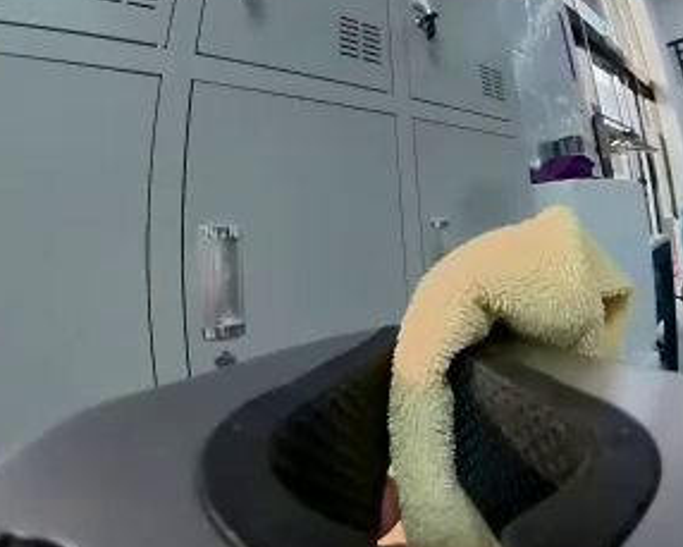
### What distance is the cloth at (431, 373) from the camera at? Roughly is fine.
103 millimeters

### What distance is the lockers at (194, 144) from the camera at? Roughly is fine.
336 millimeters

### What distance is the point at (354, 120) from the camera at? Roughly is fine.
420 millimeters

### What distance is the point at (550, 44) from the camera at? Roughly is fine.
770 millimeters

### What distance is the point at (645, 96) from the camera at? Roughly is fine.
3460 millimeters

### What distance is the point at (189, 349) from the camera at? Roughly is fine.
352 millimeters

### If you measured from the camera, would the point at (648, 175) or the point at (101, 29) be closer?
the point at (101, 29)

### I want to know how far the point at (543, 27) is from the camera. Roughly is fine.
753 millimeters

